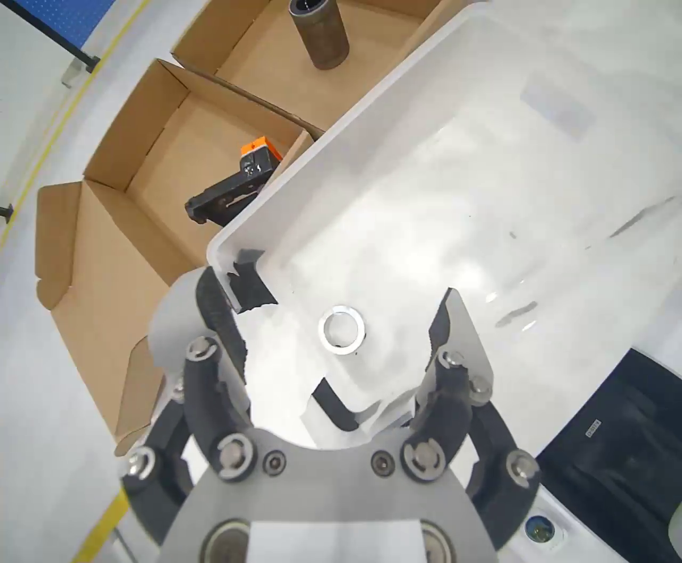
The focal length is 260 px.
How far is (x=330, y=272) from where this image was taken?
0.28 meters

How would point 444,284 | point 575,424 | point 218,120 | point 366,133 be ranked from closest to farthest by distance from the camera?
point 366,133
point 444,284
point 218,120
point 575,424

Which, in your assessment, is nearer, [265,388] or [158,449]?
[158,449]

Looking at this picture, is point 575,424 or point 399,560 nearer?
point 399,560

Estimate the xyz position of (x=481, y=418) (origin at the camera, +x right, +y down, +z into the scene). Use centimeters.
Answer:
(4.6, 4.2, 7.5)

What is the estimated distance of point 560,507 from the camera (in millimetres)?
402

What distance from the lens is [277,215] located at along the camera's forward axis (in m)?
0.23

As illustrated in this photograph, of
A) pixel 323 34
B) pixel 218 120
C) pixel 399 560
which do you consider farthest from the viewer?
pixel 218 120

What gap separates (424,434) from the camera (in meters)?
0.06

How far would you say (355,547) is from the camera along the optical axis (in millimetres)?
46

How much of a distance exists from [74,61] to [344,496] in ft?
10.05

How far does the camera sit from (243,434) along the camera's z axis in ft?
0.20

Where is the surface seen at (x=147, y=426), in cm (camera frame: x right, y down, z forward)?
(-24.9, 19.7, 33.2)

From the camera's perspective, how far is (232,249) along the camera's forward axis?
22.5cm

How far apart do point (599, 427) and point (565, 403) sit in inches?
15.97

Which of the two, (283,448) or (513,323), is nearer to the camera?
(283,448)

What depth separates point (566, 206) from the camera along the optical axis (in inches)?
8.59

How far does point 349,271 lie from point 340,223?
0.182 ft

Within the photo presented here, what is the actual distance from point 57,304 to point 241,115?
1.547ft

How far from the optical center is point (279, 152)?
0.32 metres

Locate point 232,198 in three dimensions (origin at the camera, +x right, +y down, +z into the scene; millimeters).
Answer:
(-106, -91, 274)

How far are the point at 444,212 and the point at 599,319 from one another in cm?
16.2

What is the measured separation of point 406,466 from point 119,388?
45.7cm
